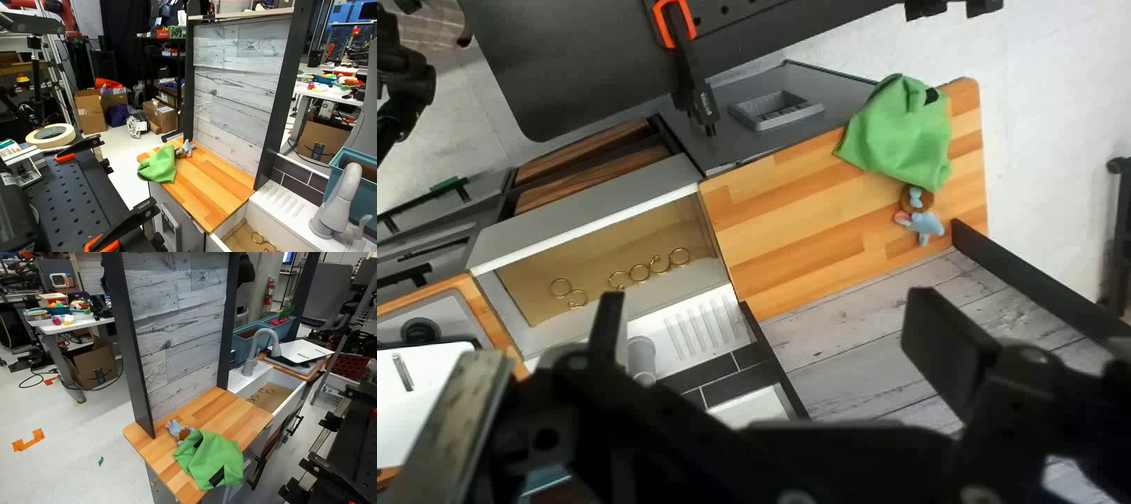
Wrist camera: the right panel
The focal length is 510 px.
1. What's the crumpled green towel at (896, 137)'s width in cm?
14.3
2. Can you tell how far the crumpled green towel at (896, 137) is from the camera in cm?
72.8
